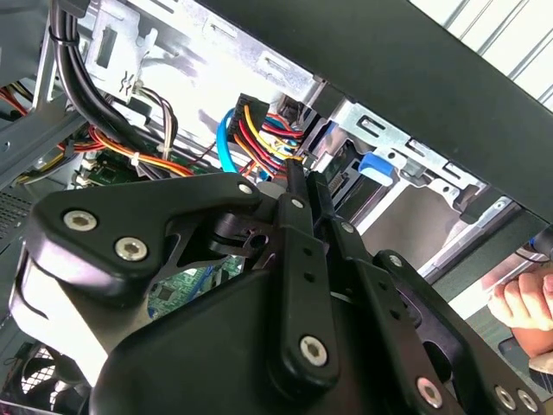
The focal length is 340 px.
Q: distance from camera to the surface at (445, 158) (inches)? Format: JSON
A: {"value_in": 6}
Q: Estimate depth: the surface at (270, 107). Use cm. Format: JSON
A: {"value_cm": 30}
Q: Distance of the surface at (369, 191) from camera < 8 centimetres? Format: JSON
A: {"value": false}
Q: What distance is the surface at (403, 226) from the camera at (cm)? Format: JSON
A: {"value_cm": 25}
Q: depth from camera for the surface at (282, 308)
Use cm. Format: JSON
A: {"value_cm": 7}
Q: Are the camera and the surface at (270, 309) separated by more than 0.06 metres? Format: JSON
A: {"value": true}
